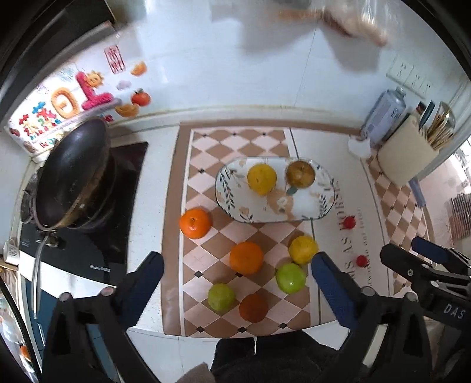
**Question:** Please work out how wide the yellow fruit at pixel (261, 178) is. I need it in cm.
**Answer:** 6.4 cm

**Question:** How far is the brownish fruit at pixel (300, 174) from where the picture was taken? I need it in cm.
**Answer:** 36.0 cm

**Question:** What's the camera depth reading for the oval floral plate at pixel (235, 197)? I need it in cm.
**Answer:** 39.7 cm

